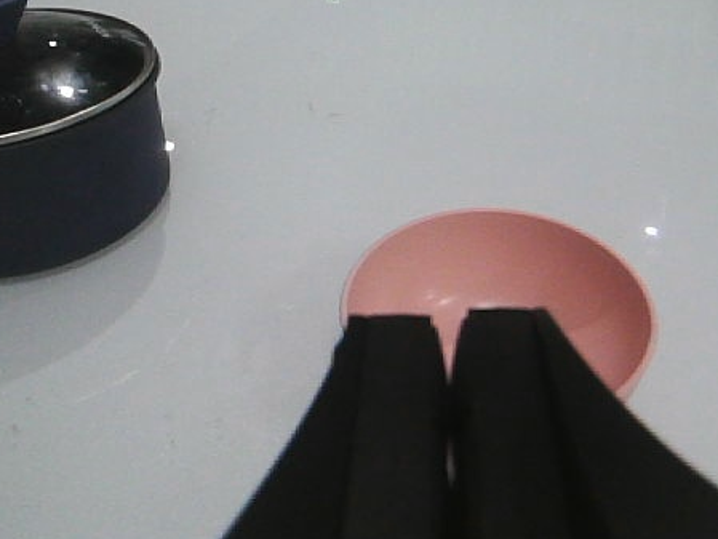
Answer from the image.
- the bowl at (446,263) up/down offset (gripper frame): down by 12 cm
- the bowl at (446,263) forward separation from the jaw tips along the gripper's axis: 25 cm
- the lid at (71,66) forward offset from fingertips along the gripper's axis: 33 cm
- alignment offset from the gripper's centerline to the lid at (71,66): left by 20 cm / down by 4 cm
